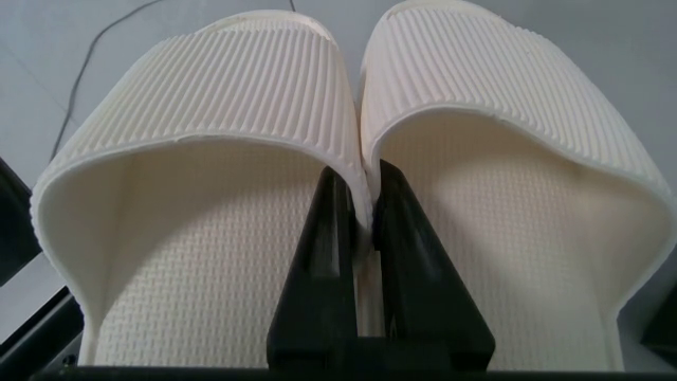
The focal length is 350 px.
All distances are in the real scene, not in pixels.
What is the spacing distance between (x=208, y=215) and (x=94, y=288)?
0.053 metres

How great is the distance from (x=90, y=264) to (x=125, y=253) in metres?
0.013

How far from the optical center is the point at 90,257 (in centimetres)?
14.5

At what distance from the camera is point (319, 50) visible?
162 millimetres

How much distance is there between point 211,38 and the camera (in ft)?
0.564

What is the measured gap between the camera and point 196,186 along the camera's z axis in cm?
15.6

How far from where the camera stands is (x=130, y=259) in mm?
148

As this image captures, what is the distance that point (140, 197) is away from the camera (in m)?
0.158

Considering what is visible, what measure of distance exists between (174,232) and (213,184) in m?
0.027

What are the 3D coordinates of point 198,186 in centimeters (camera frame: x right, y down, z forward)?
(-6.3, -0.1, 15.6)

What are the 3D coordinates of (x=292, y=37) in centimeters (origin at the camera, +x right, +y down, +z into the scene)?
(-2.2, -7.4, 16.8)

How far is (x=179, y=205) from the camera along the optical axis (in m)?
0.160

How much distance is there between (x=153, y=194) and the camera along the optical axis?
15.6cm

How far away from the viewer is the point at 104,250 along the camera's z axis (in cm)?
15.1

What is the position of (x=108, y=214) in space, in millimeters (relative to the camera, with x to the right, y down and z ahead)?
(-102, 11, 153)

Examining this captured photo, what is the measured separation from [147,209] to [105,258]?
2.7 centimetres
